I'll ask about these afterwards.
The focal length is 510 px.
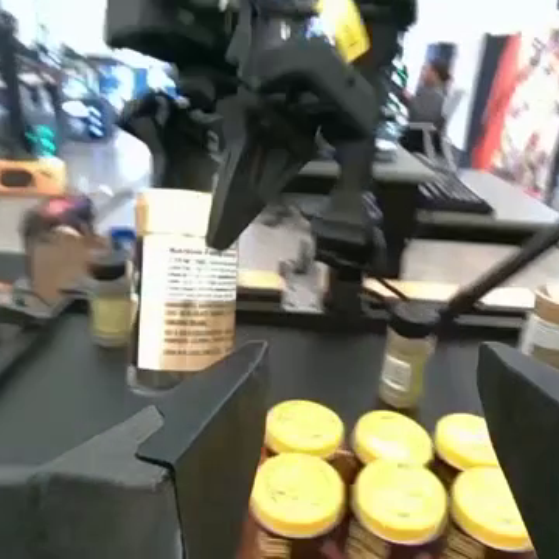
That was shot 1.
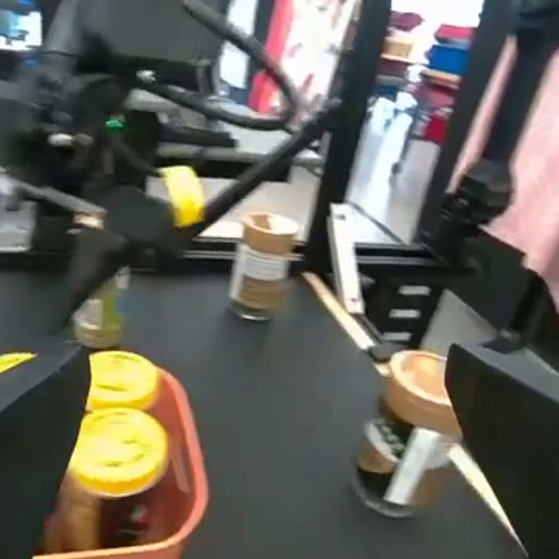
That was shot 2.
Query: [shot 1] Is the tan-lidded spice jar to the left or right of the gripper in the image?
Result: Right.
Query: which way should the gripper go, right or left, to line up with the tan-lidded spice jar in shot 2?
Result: Right.
